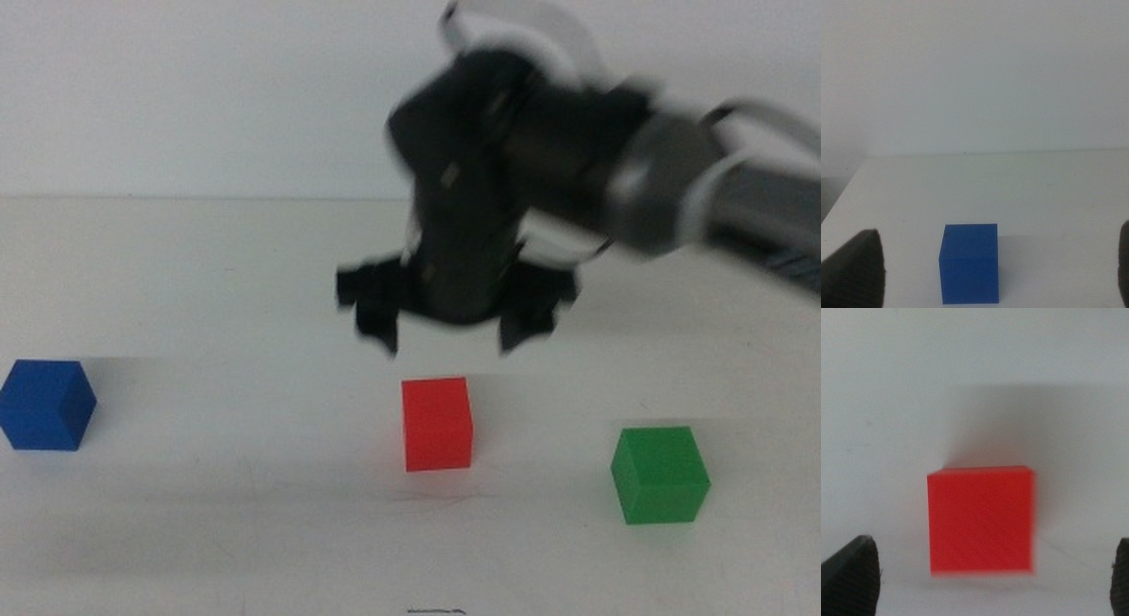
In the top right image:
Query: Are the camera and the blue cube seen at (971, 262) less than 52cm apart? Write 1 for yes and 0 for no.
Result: 1
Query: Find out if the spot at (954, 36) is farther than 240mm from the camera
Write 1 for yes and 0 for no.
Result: 1
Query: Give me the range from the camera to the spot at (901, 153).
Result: ~65.0cm.
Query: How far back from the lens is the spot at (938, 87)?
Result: ~60.4cm.
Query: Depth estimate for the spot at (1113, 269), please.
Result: ~37.9cm.
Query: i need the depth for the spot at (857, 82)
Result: ~60.3cm.
